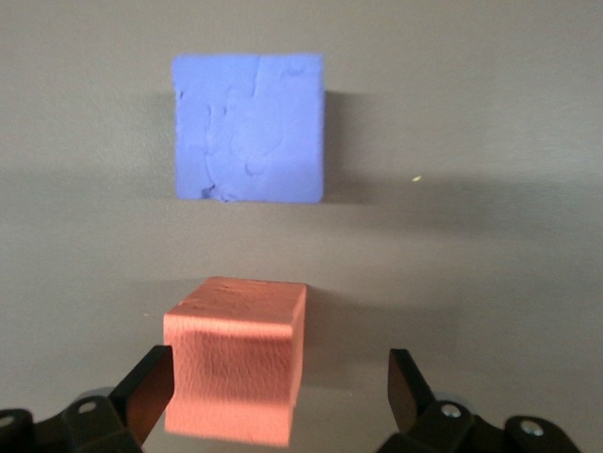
Viewed through the wrist-mounted camera, the purple-blue cube is displaced vertically from the gripper's boresight by 11 cm up.
To reach the purple-blue cube, the hand has to go left.
To grasp the orange block, the jaws have to slide left.
